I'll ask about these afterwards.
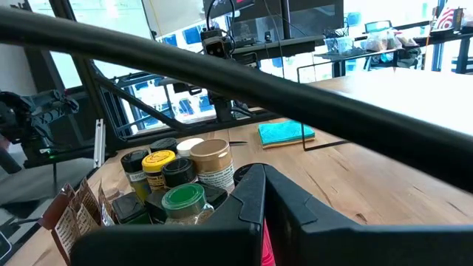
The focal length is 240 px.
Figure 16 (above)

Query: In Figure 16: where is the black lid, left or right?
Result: left
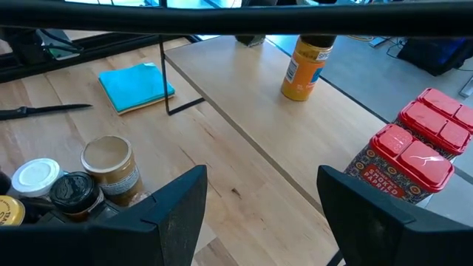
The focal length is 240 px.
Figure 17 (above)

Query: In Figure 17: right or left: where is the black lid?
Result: left
